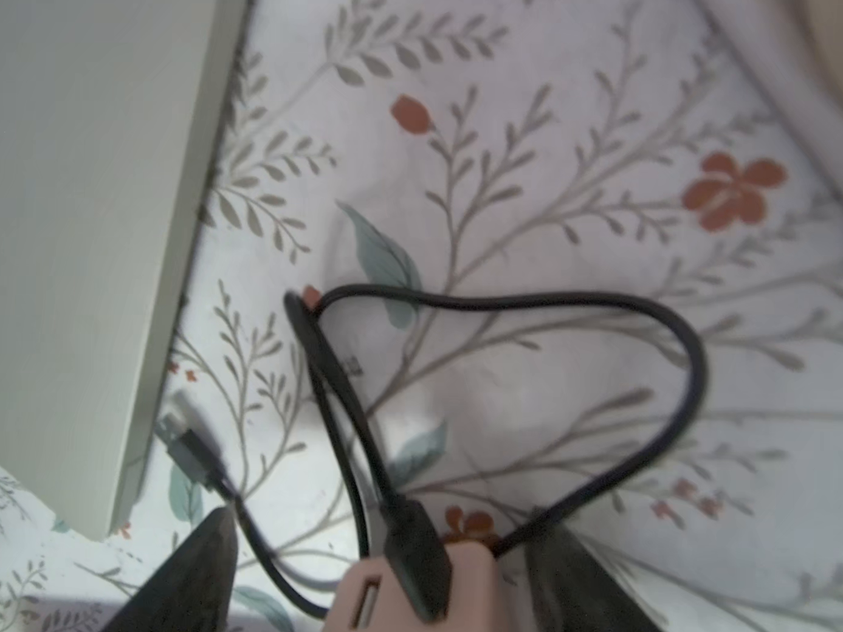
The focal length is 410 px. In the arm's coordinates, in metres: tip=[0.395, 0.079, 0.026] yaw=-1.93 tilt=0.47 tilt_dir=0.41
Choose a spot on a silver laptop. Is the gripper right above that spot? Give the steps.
Silver laptop: pixel (15, 78)
Going straight down, the gripper lands at: (391, 518)
Error right in the image ≈ -0.110 m
Error up in the image ≈ 0.104 m
Image right, in the arm's axes = (cos(yaw), sin(yaw)) = (cos(-1.93), sin(-1.93)) = (-0.352, -0.936)
Image up, in the arm's axes = (-sin(yaw), cos(yaw)) = (0.936, -0.352)
Move = error right · image right + error up · image up = -0.110 · (-0.352, -0.936) + 0.104 · (0.936, -0.352) = (0.136, 0.066) m
Goal = tip + move = (0.395, 0.079) + (0.136, 0.066) = (0.531, 0.145) m
Length of the move = √(0.136² + 0.066²) = 0.151 m
Lined up (within 0.02 m)? 0.151 ≥ 0.02, so no
